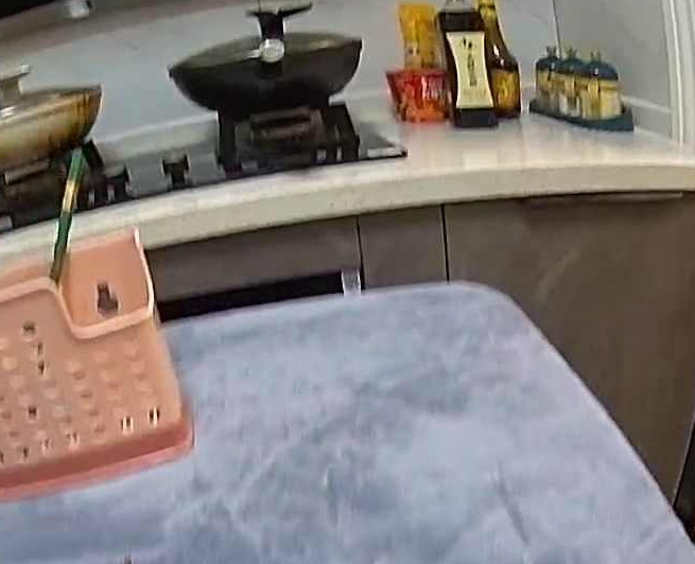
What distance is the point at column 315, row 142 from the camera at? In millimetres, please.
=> Its depth is about 1061 millimetres.
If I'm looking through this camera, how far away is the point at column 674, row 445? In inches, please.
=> It's about 45.0 inches away.
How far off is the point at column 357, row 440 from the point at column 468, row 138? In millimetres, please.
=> It's about 769 millimetres.
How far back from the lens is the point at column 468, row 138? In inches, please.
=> That's 42.3 inches.
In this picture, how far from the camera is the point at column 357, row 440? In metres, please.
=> 0.418 metres from the camera.
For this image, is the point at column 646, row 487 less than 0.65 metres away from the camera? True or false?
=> true
